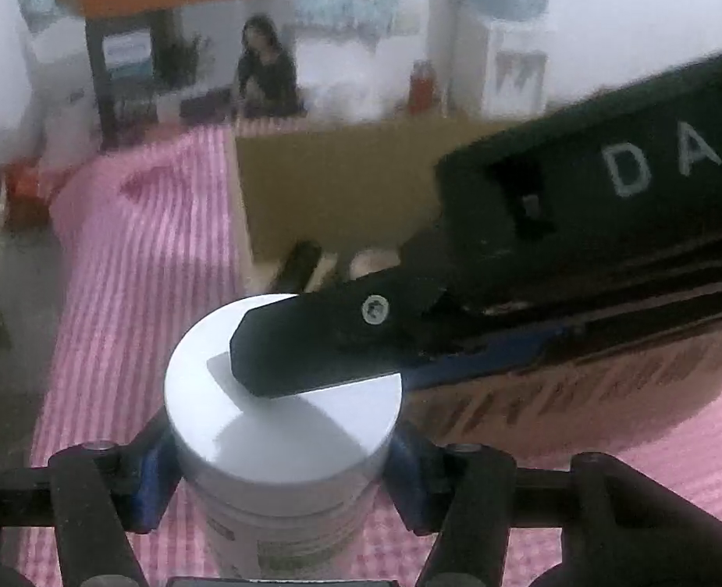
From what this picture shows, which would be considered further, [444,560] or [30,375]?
[30,375]

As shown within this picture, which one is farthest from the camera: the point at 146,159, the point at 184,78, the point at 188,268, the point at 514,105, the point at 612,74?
the point at 612,74

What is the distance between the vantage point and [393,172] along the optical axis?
0.425m

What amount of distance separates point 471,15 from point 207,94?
1.004 m

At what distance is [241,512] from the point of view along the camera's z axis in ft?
0.359

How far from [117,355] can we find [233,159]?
0.489 ft

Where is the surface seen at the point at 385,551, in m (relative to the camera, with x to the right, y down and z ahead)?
(0.014, 0.126, 0.270)

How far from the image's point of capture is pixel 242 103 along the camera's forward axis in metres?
1.207

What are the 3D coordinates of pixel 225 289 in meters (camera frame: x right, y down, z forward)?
(-0.097, -0.003, 0.419)

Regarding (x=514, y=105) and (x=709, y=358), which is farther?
(x=514, y=105)

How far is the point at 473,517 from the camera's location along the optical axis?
8.2cm

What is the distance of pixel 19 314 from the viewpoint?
1.051m

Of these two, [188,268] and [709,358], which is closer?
[709,358]

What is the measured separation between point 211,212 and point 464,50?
1.581m

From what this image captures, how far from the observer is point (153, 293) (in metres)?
0.409

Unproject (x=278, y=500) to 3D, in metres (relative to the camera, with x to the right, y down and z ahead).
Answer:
(-0.015, 0.039, 0.105)

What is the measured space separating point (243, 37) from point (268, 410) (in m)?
1.167

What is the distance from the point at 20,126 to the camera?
1.412 meters

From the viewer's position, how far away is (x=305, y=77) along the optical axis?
185.0cm

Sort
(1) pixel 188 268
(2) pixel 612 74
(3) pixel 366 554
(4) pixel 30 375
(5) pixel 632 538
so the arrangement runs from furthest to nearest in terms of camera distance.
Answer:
(2) pixel 612 74 → (4) pixel 30 375 → (1) pixel 188 268 → (3) pixel 366 554 → (5) pixel 632 538

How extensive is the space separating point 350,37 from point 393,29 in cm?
15.0

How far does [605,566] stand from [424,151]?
38.2cm

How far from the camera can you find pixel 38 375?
95.4cm
